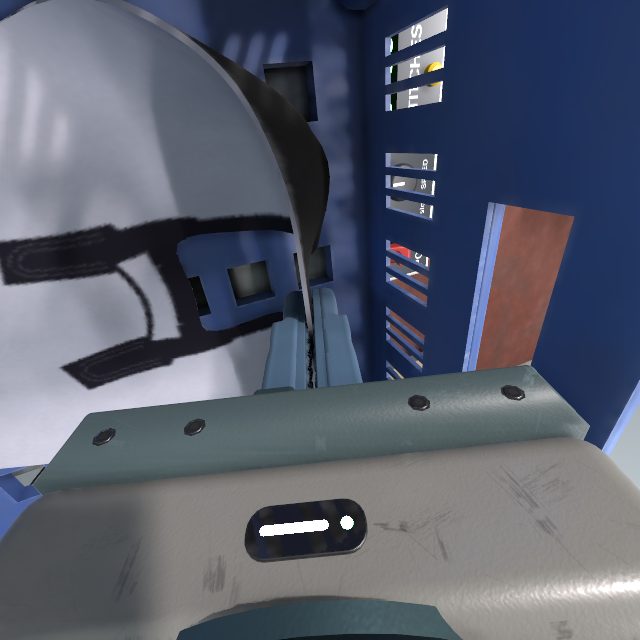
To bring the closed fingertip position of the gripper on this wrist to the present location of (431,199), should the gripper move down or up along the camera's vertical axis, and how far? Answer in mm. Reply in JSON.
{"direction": "up", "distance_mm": 50}

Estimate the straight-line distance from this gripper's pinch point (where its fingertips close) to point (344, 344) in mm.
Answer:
54

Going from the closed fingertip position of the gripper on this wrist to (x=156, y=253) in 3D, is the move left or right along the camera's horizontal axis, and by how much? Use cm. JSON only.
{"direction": "left", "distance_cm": 8.4}

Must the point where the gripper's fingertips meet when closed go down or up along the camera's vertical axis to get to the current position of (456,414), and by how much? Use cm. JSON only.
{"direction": "down", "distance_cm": 2.7}

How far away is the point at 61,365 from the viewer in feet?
0.588

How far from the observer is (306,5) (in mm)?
150

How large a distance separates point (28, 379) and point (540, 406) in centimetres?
23.6

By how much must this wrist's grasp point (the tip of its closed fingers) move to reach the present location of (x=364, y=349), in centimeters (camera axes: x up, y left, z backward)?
(-3.2, -4.2, -10.0)

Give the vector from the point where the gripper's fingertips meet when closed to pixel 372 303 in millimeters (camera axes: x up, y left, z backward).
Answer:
(6, -45, -77)

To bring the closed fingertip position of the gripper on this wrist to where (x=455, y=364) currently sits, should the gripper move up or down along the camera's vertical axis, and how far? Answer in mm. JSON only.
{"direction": "down", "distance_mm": 31}

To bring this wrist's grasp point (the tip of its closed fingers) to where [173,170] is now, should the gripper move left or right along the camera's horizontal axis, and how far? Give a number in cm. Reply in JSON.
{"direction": "left", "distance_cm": 6.8}

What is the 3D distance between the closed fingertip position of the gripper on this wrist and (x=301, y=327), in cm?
3.7

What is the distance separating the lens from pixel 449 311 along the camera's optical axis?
160 millimetres

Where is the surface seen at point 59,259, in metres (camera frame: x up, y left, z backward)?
(0.030, 0.129, -0.157)

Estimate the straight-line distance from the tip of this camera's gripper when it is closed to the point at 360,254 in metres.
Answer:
0.077

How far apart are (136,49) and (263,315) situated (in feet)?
0.462

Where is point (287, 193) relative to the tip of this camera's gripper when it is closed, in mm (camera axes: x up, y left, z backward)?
(37, 7, 54)

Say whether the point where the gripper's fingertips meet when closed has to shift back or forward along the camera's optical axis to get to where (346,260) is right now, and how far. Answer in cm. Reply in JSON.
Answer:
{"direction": "forward", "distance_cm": 5.6}

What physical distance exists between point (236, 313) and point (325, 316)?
0.310 ft

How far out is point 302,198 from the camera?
0.384 ft
